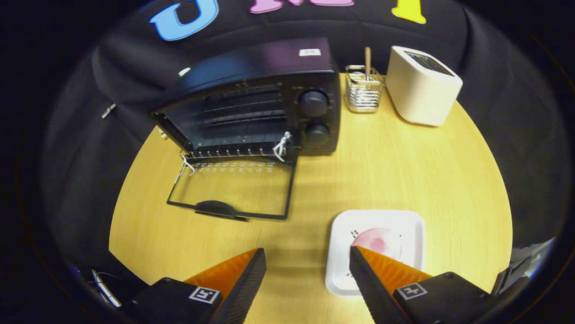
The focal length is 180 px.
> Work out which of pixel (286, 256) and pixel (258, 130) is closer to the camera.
pixel (286, 256)
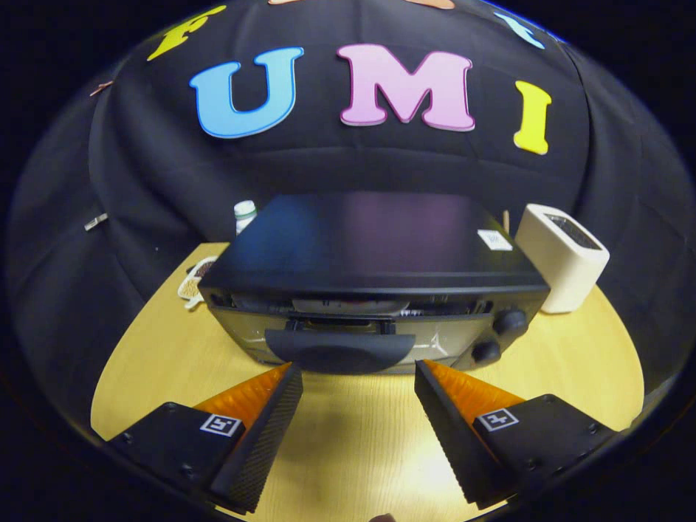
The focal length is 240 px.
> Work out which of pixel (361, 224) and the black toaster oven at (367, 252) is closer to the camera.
black toaster oven at (367, 252)
